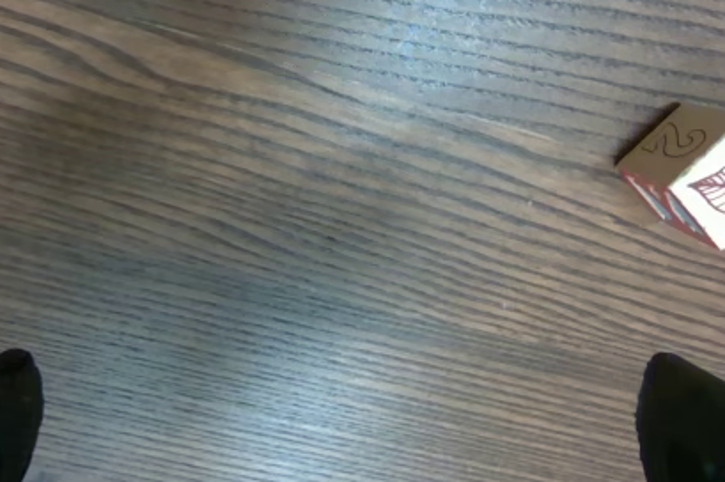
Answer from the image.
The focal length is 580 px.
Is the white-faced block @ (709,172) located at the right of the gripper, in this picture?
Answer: Yes.
